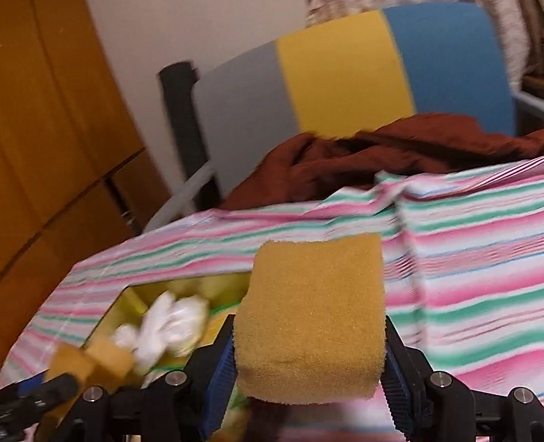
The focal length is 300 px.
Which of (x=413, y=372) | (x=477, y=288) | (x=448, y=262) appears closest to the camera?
(x=413, y=372)

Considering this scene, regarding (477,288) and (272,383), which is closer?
(272,383)

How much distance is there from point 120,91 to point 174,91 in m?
0.439

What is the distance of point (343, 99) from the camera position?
0.852 metres

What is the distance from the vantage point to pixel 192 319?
0.297m

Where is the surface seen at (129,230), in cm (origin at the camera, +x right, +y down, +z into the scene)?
(-66.1, 3.3, 124.7)

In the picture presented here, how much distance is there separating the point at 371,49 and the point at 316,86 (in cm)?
21.6

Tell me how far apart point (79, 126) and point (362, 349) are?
1368mm

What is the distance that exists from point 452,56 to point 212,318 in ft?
3.148

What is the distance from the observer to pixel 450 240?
0.278 meters

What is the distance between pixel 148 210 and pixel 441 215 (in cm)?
133.2

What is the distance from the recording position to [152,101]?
51.35 inches

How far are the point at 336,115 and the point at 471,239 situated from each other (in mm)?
706

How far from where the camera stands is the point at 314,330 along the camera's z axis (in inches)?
3.78

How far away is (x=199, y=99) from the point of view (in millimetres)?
1038

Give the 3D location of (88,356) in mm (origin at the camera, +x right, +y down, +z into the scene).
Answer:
(-150, 102, 182)

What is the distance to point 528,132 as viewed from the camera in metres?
0.662

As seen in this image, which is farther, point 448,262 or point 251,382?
point 448,262

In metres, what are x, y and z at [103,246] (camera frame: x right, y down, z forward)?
(-0.711, 0.093, 1.087)

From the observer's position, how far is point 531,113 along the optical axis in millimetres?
583

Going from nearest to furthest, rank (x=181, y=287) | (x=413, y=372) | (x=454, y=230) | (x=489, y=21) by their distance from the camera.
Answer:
(x=413, y=372), (x=454, y=230), (x=181, y=287), (x=489, y=21)

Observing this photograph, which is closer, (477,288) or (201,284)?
(477,288)

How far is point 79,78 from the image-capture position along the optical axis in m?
1.025
